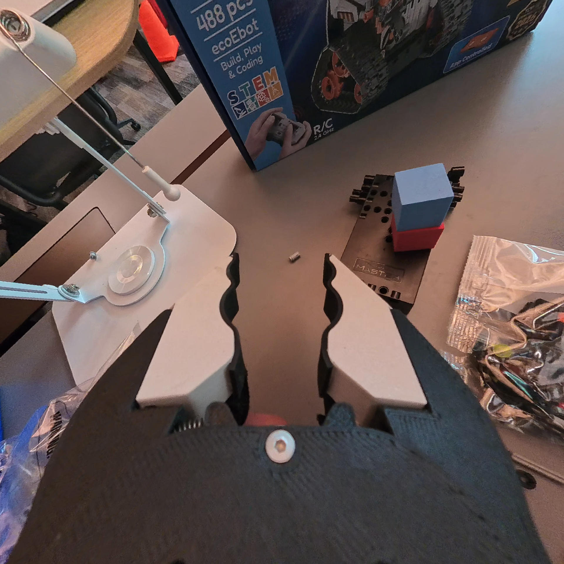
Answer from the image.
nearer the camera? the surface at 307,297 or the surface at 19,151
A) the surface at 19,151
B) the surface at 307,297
B

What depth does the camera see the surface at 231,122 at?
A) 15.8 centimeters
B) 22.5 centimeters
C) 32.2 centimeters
B

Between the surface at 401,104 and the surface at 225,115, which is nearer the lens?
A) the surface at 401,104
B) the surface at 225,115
B

